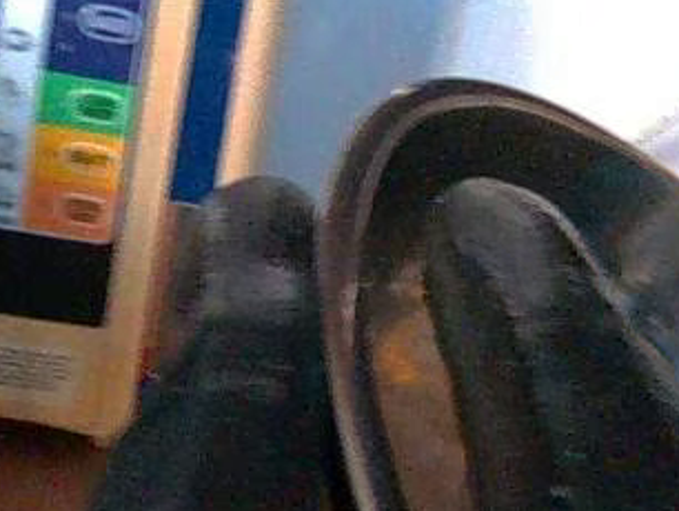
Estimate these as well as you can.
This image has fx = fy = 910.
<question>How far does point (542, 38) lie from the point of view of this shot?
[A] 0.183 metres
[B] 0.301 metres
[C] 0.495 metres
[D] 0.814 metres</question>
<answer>C</answer>
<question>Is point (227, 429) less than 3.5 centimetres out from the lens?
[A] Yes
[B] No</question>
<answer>B</answer>
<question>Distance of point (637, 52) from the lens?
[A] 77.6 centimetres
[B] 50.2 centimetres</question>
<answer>B</answer>
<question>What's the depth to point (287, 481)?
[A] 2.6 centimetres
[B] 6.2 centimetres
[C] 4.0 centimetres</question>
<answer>B</answer>
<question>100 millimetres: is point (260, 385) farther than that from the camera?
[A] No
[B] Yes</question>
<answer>A</answer>
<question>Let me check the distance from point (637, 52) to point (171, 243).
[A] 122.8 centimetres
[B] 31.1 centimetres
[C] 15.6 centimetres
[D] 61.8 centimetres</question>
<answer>B</answer>
